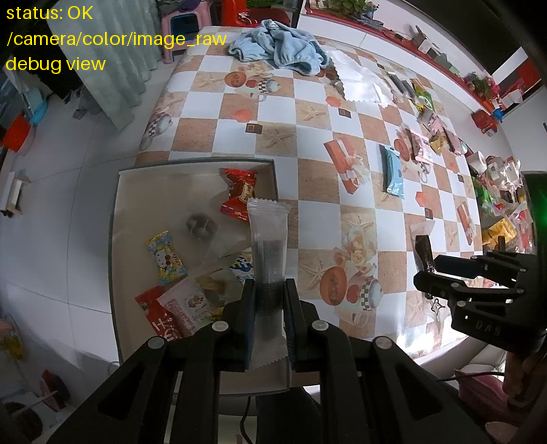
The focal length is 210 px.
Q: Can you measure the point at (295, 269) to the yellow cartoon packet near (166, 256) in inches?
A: 6.5 inches
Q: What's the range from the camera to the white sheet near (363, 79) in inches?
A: 12.8 inches
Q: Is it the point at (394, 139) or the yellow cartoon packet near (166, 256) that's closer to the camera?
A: the yellow cartoon packet near (166, 256)
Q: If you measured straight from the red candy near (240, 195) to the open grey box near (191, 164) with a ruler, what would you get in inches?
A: 3.0 inches
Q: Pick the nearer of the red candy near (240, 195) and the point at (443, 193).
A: the red candy near (240, 195)
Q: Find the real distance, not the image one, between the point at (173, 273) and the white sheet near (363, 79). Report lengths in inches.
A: 19.5 inches
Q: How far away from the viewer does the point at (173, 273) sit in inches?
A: 9.1 inches
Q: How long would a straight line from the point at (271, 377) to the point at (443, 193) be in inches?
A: 18.9 inches
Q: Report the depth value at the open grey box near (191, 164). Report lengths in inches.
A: 9.6 inches
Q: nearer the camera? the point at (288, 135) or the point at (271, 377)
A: the point at (271, 377)
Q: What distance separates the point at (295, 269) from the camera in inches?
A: 10.5 inches
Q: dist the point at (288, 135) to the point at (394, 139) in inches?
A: 9.0 inches
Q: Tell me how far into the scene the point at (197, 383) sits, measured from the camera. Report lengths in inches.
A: 1.8 inches
